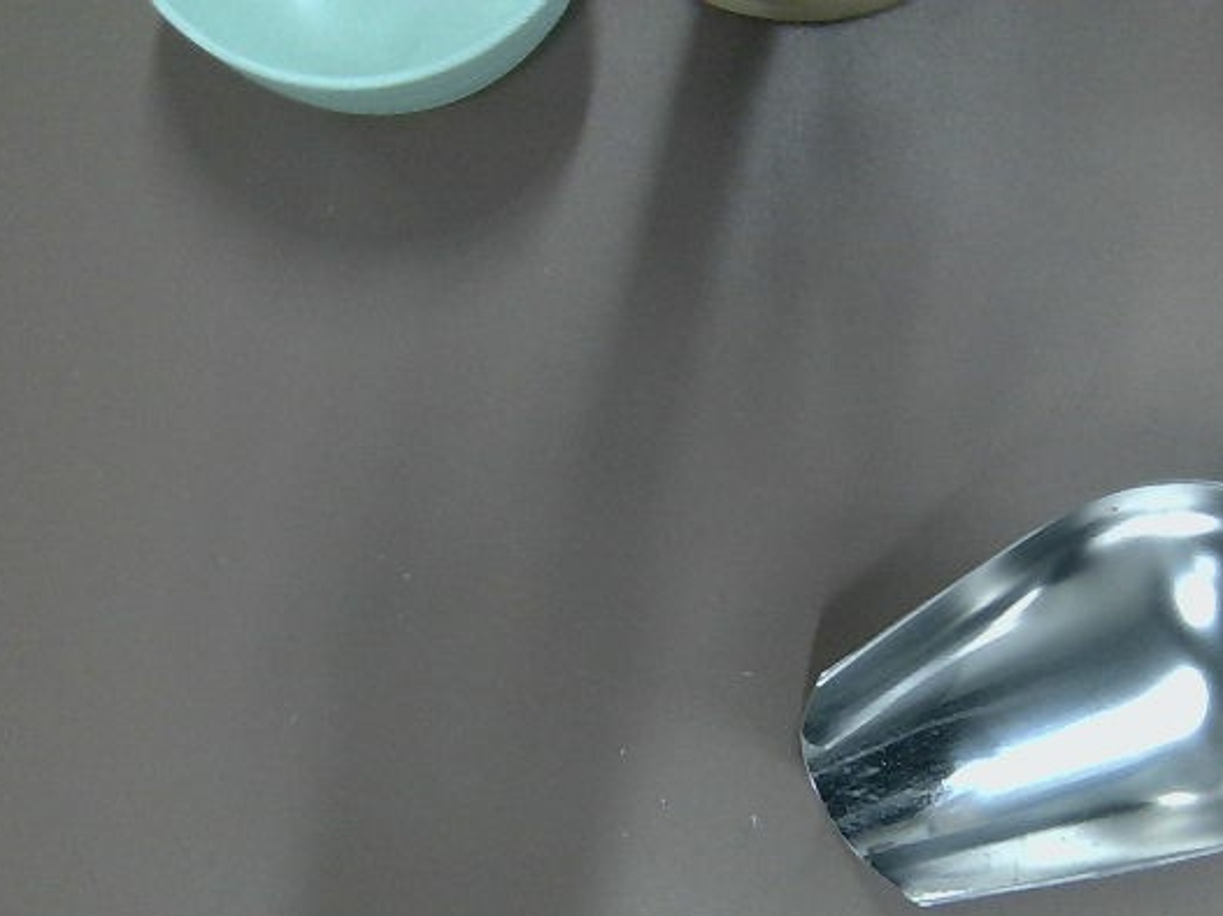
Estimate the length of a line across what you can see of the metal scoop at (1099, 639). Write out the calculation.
Real size ≈ 9.9 cm
Edge pixels: (1075, 510), (1144, 869)
Apparent size = √((1144 - 1075)² + (869 - 510)²) = 366 px
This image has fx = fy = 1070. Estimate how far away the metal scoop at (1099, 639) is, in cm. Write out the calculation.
Depth = focal length × real size / apparent size = 1070 × 9.9 / 366 = 28.9 cm
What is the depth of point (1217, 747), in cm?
29.3
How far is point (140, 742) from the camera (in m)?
0.325
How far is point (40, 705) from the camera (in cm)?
32.6
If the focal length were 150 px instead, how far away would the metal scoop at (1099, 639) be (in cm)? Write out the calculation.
Depth = focal length × real size / apparent size = 150 × 9.9 / 366 = 4.1 cm
